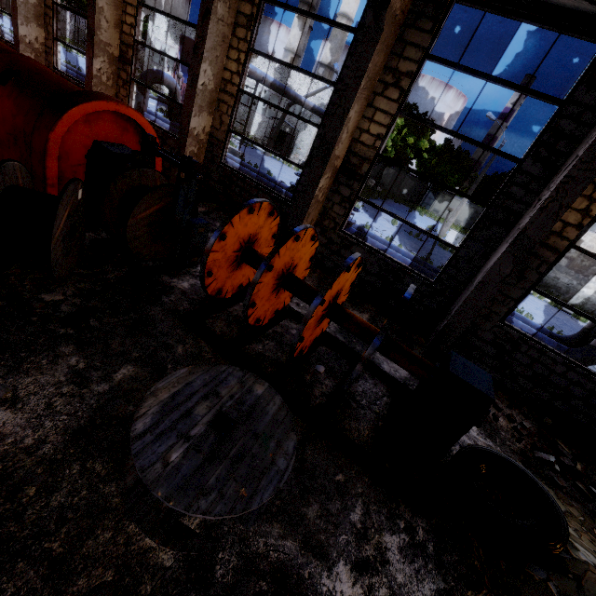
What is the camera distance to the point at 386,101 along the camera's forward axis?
6.82 metres

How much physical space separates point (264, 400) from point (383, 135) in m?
6.65

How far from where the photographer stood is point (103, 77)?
33.0 feet

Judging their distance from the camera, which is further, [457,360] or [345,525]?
[457,360]

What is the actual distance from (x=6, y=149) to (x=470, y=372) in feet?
31.8

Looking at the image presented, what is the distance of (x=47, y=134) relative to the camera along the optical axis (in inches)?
206

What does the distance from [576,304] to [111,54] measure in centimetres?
3311

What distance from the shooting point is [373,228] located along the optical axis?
19.6m

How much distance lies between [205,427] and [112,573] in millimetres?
1209

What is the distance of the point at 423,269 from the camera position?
416 inches

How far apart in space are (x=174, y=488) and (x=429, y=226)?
3266cm

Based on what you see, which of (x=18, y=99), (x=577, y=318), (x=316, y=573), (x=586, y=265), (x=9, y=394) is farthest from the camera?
(x=586, y=265)

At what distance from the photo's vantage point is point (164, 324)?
4750mm

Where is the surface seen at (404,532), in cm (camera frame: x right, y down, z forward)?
(128, 281, 358)

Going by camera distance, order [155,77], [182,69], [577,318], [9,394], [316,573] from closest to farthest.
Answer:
1. [316,573]
2. [9,394]
3. [155,77]
4. [577,318]
5. [182,69]

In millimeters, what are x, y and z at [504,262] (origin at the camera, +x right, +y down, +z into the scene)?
(4123, -717, 5957)

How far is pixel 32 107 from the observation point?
18.7ft

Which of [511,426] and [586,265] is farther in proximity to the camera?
[586,265]

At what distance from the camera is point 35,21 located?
11125 millimetres

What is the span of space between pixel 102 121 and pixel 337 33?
174ft

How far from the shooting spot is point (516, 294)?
6.69 meters

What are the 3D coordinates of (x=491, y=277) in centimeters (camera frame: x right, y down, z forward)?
(398, -41, 614)

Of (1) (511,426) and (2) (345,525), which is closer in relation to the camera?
(2) (345,525)
